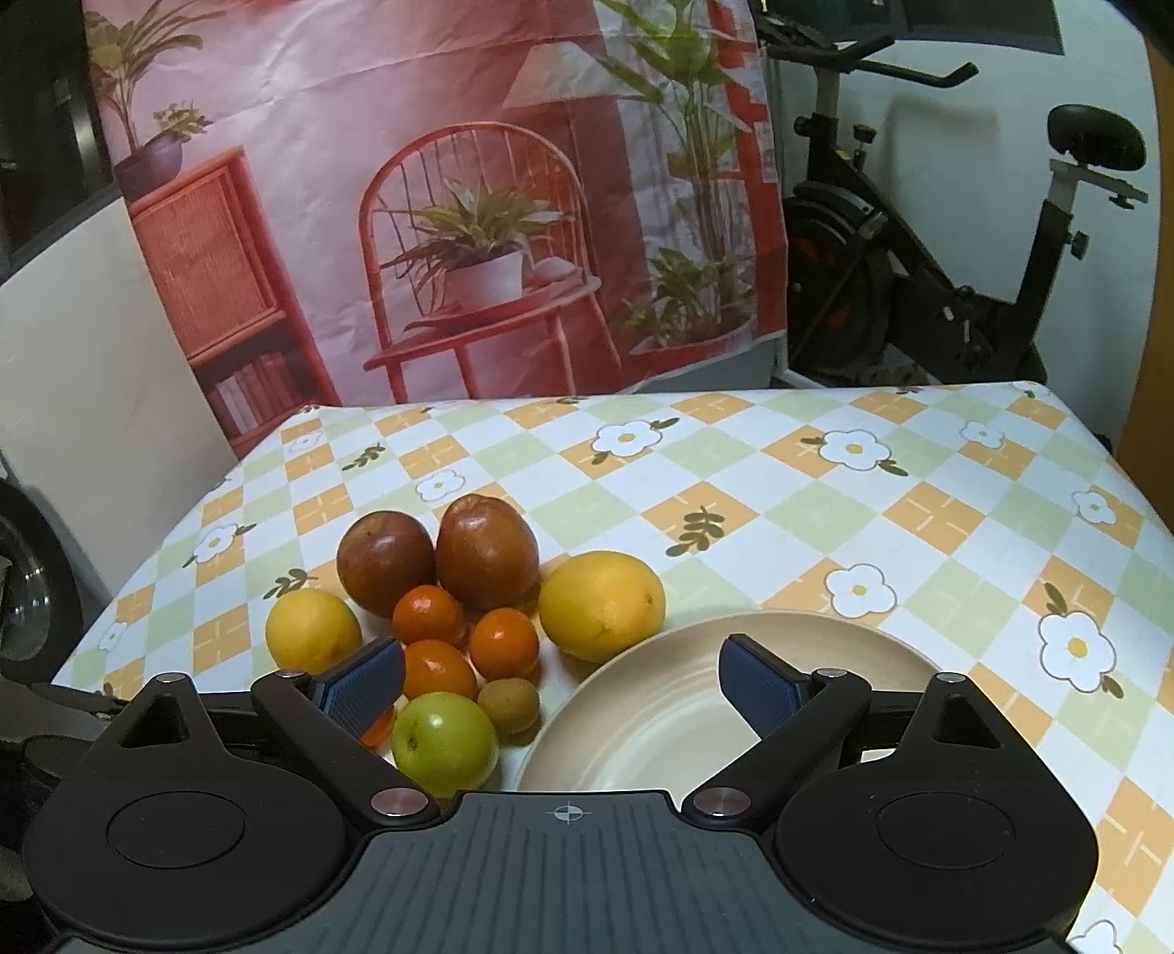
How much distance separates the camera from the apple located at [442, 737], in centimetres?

Its depth is about 21 centimetres.

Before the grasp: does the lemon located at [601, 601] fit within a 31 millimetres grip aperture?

nope

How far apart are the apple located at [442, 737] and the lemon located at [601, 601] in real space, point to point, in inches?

That's roughly 4 inches.

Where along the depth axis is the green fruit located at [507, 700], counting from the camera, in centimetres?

It's 24 centimetres away.

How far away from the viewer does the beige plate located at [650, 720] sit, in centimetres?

The beige plate located at [650, 720] sits about 23 centimetres away.

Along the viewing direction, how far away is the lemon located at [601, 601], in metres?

Looks like 0.24 metres.

